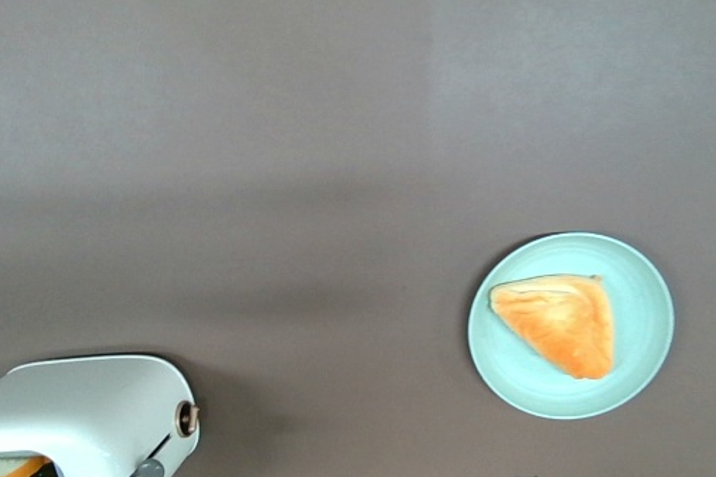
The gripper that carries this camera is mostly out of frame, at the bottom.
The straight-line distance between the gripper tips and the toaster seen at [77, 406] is 450 mm.
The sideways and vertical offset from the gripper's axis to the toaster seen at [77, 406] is 284 mm to the left and 101 mm down.
